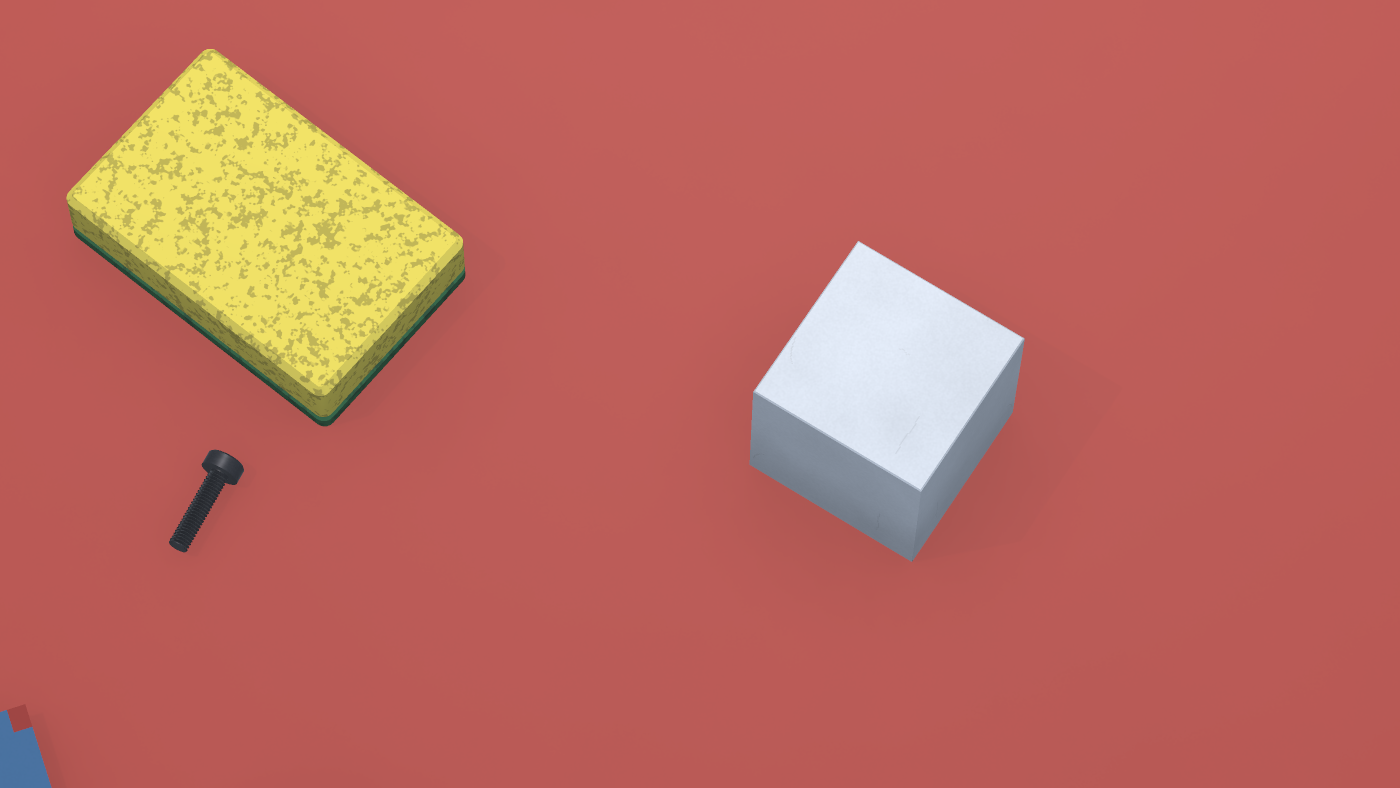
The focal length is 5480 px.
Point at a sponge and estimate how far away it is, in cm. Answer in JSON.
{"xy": [267, 236], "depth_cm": 155.5}
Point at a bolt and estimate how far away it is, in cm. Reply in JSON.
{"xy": [206, 496], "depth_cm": 154.3}
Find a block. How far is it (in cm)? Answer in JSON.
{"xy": [884, 400], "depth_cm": 150.6}
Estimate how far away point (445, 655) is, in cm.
153.4
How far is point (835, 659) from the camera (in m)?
1.535
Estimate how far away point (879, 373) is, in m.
1.509
